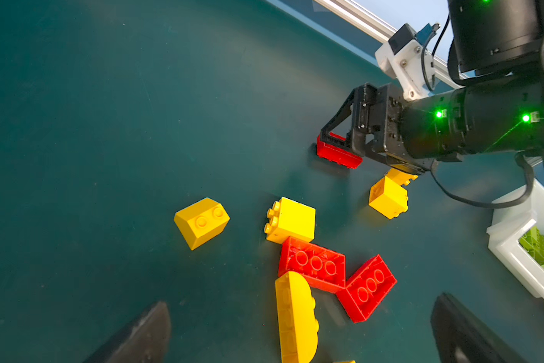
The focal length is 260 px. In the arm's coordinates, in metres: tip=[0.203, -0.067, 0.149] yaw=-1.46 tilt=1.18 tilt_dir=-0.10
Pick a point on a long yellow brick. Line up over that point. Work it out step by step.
Long yellow brick: pixel (296, 319)
Spot straight below the gripper: (206, 346)
Gap right in the picture ~ 0.058 m
Gap up in the picture ~ 0.016 m
Picture right, in the arm's axes = (cos(yaw), sin(yaw)) = (cos(-1.46), sin(-1.46)) = (0.111, -0.994)
Picture up, in the arm's axes = (-sin(yaw), cos(yaw)) = (0.994, 0.111)
Move = gap right * picture right + gap up * picture up = 0.058 * (0.111, -0.994) + 0.016 * (0.994, 0.111) = (0.022, -0.056) m
Goal = tip + move = (0.203, -0.067) + (0.022, -0.056) = (0.225, -0.123) m
Distance to move = sqrt(0.022**2 + (-0.056)**2) = 0.060 m
Lined up already (within 0.02 m)? 0.060 >= 0.02, so no
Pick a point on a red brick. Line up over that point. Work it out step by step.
Red brick: pixel (312, 265)
Spot straight below the gripper: (206, 346)
Gap right in the picture ~ 0.084 m
Gap up in the picture ~ 0.062 m
Picture right, in the arm's axes = (cos(yaw), sin(yaw)) = (cos(-1.46), sin(-1.46)) = (0.111, -0.994)
Picture up, in the arm's axes = (-sin(yaw), cos(yaw)) = (0.994, 0.111)
Move = gap right * picture right + gap up * picture up = 0.084 * (0.111, -0.994) + 0.062 * (0.994, 0.111) = (0.071, -0.077) m
Goal = tip + move = (0.203, -0.067) + (0.071, -0.077) = (0.274, -0.144) m
Distance to move = sqrt(0.071**2 + (-0.077)**2) = 0.105 m
Lined up already (within 0.02 m)? 0.105 >= 0.02, so no
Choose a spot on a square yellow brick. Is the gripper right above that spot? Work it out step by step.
Square yellow brick: pixel (290, 221)
Spot straight below the gripper: (206, 346)
Gap right in the picture ~ 0.052 m
Gap up in the picture ~ 0.091 m
Picture right, in the arm's axes = (cos(yaw), sin(yaw)) = (cos(-1.46), sin(-1.46)) = (0.111, -0.994)
Picture up, in the arm's axes = (-sin(yaw), cos(yaw)) = (0.994, 0.111)
Move = gap right * picture right + gap up * picture up = 0.052 * (0.111, -0.994) + 0.091 * (0.994, 0.111) = (0.096, -0.042) m
Goal = tip + move = (0.203, -0.067) + (0.096, -0.042) = (0.299, -0.109) m
Distance to move = sqrt(0.096**2 + (-0.042)**2) = 0.105 m
Lined up (within 0.02 m)? 0.105 >= 0.02, so no
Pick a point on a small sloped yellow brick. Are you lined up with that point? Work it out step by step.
Small sloped yellow brick: pixel (201, 223)
Spot straight below the gripper: (206, 346)
Gap right in the picture ~ -0.025 m
Gap up in the picture ~ 0.075 m
Picture right, in the arm's axes = (cos(yaw), sin(yaw)) = (cos(-1.46), sin(-1.46)) = (0.111, -0.994)
Picture up, in the arm's axes = (-sin(yaw), cos(yaw)) = (0.994, 0.111)
Move = gap right * picture right + gap up * picture up = -0.025 * (0.111, -0.994) + 0.075 * (0.994, 0.111) = (0.072, 0.033) m
Goal = tip + move = (0.203, -0.067) + (0.072, 0.033) = (0.275, -0.034) m
Distance to move = sqrt(0.072**2 + 0.033**2) = 0.079 m
Lined up (within 0.02 m)? 0.079 >= 0.02, so no
